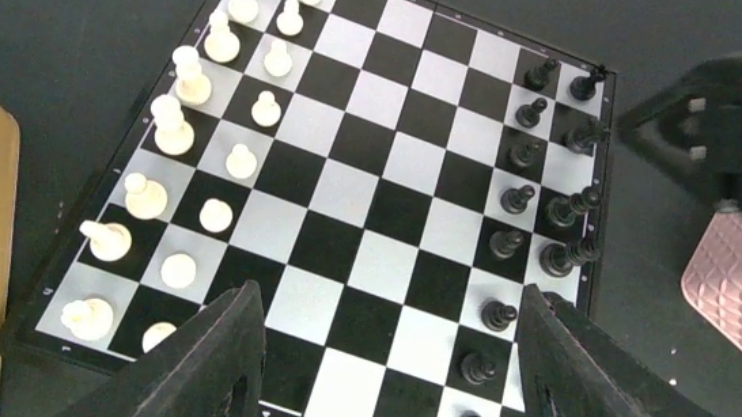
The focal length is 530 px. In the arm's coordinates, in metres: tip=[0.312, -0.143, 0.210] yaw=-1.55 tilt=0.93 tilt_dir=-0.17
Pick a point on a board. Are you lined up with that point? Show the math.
Board: at (368, 212)
Spot straight below the gripper: (300, 366)
Gap right in the image ≈ 0.031 m
Gap up in the image ≈ 0.079 m
Image right, in the arm's axes = (cos(yaw), sin(yaw)) = (cos(-1.55), sin(-1.55)) = (0.021, -1.000)
Image up, in the arm's axes = (-sin(yaw), cos(yaw)) = (1.000, 0.021)
Move = gap right × image right + gap up × image up = 0.031 × (0.021, -1.000) + 0.079 × (1.000, 0.021) = (0.080, -0.029) m
New position = tip + move = (0.312, -0.143) + (0.080, -0.029) = (0.392, -0.172) m
Length of the move = √(0.080² + (-0.029)²) = 0.085 m
Lined up (within 0.02 m)? 0.085 ≥ 0.02, so no
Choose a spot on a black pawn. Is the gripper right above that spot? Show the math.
Black pawn: at (514, 200)
Spot straight below the gripper: (300, 366)
Gap right in the image ≈ 0.114 m
Gap up in the image ≈ 0.091 m
Image right, in the arm's axes = (cos(yaw), sin(yaw)) = (cos(-1.55), sin(-1.55)) = (0.021, -1.000)
Image up, in the arm's axes = (-sin(yaw), cos(yaw)) = (1.000, 0.021)
Move = gap right × image right + gap up × image up = 0.114 × (0.021, -1.000) + 0.091 × (1.000, 0.021) = (0.093, -0.112) m
New position = tip + move = (0.312, -0.143) + (0.093, -0.112) = (0.405, -0.255) m
Length of the move = √(0.093² + (-0.112)²) = 0.146 m
Lined up (within 0.02 m)? 0.146 ≥ 0.02, so no
